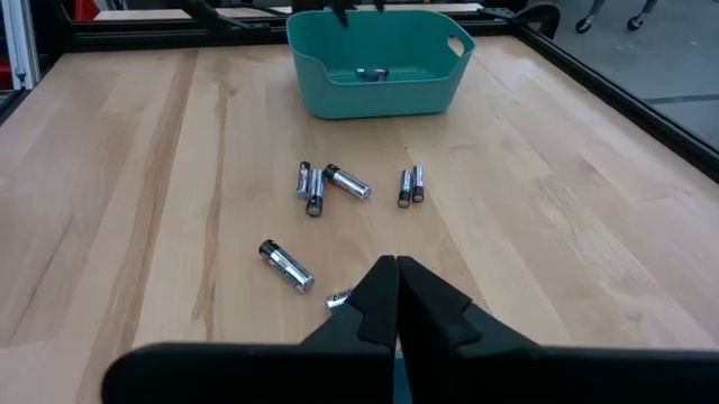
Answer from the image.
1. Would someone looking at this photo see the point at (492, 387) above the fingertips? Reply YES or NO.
NO
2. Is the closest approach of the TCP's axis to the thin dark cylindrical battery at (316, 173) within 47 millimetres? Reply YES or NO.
NO
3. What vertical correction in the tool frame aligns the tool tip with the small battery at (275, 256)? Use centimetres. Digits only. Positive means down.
7.4
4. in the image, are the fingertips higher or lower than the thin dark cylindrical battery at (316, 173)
lower
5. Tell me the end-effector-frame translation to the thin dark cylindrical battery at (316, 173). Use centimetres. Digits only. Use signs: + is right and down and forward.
-5.4, 3.5, 22.8
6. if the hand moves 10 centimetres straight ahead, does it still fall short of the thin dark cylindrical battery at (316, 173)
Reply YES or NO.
YES
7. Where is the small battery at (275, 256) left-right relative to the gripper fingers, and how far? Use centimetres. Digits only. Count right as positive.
-7.5
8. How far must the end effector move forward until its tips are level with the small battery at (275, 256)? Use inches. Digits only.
5.5
